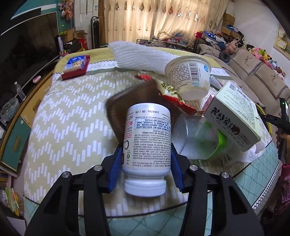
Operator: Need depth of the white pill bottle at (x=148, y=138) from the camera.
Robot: 9 cm
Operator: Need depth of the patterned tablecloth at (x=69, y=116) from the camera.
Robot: 16 cm
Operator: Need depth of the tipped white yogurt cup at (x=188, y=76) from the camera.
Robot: 16 cm
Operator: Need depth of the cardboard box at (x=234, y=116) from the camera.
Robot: 9 cm
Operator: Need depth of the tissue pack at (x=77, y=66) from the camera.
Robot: 22 cm
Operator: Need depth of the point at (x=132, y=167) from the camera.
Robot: 8 cm
